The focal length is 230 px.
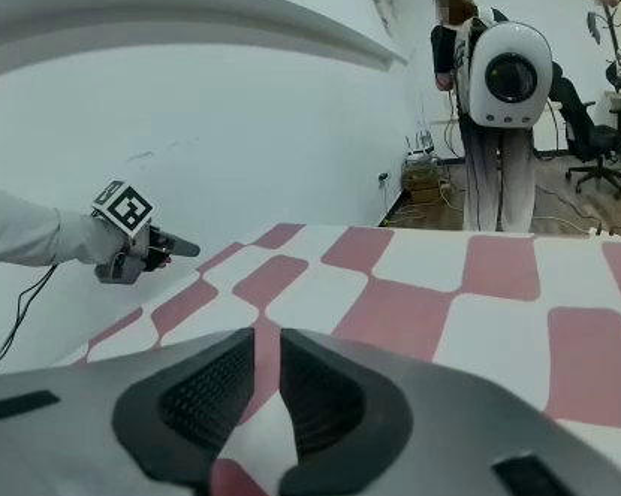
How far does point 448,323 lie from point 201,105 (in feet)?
2.634

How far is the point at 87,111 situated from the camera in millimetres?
332

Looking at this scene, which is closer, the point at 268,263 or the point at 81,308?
the point at 268,263

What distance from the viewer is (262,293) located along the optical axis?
234 mm

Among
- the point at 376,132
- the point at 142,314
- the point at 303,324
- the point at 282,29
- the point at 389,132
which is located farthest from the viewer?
the point at 389,132

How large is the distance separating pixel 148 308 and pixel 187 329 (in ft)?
0.313

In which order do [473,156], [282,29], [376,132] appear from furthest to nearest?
[376,132] > [473,156] > [282,29]

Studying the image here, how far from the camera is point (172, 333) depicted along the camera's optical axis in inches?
7.91

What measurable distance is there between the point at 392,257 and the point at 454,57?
1.165 meters

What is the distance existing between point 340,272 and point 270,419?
0.148 m

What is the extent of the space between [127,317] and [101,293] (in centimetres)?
33.9

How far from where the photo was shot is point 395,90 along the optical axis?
84.35 inches

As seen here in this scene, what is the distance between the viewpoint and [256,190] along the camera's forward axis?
31.63 inches

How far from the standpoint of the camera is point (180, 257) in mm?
592

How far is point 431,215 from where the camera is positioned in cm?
178.3

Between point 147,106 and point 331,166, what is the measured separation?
93.2 cm

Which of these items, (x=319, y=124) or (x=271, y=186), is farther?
(x=319, y=124)

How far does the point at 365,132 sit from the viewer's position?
5.010ft

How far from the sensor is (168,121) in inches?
20.09

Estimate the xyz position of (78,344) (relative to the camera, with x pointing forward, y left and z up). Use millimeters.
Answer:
(374, 563, -270)

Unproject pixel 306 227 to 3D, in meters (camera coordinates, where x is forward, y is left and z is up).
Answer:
(0.350, 0.007, 0.031)

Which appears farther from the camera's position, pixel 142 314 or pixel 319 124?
pixel 319 124

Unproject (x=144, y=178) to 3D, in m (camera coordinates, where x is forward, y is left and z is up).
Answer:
(0.487, 0.444, 0.181)
